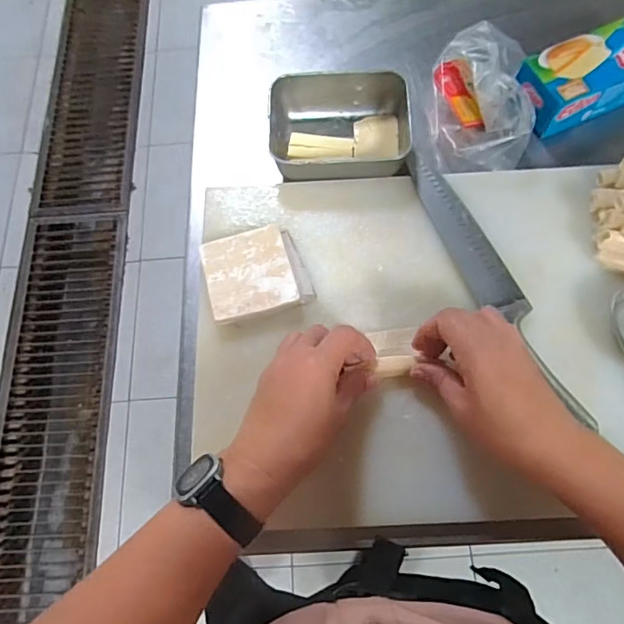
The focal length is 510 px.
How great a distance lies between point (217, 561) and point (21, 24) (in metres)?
2.239

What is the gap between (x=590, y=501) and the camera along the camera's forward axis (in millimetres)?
305

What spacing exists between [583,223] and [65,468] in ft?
4.903

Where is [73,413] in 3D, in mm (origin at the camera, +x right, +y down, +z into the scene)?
(-707, 301, 1500)

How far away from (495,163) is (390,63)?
0.618 feet

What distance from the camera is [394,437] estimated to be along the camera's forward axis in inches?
15.76

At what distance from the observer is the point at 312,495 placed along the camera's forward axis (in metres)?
0.384

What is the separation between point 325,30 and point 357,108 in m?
0.142

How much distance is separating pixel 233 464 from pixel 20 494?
1.356 metres

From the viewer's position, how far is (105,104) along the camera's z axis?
2002 millimetres

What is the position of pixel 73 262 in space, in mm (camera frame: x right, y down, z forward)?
(-777, -162, 1648)

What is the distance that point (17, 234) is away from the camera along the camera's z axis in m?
1.561

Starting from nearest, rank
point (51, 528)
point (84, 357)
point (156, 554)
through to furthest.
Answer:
point (156, 554) → point (51, 528) → point (84, 357)

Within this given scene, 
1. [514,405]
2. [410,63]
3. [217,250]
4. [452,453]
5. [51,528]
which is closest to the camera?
[514,405]

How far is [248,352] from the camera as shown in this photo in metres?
0.429

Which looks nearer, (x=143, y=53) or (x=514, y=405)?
(x=514, y=405)

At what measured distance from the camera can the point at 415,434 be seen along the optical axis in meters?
0.400

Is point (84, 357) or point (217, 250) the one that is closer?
point (217, 250)

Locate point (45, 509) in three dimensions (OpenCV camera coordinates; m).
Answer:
(-0.755, 0.559, 1.434)

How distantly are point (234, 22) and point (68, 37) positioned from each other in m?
1.673

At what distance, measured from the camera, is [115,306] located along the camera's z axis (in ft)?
4.719

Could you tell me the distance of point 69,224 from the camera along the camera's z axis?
65.14 inches

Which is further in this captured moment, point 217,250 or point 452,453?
point 217,250
